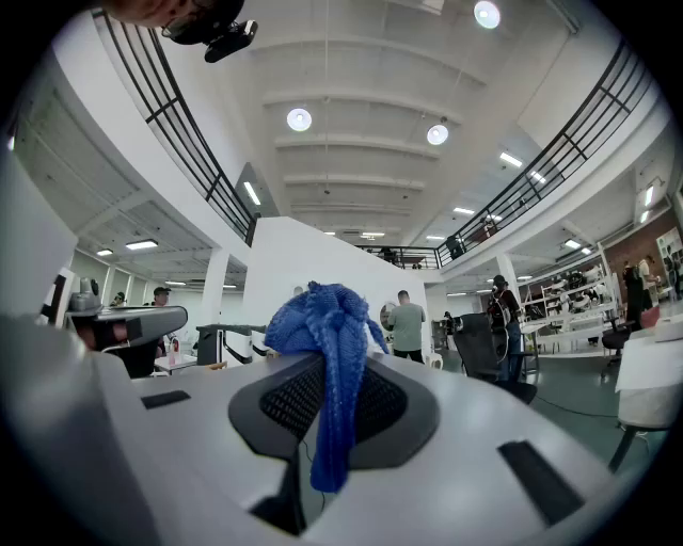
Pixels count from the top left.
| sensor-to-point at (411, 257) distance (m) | 5.42 |
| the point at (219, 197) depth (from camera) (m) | 2.72 |
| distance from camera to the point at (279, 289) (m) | 3.20 |
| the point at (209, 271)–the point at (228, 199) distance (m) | 1.73 |
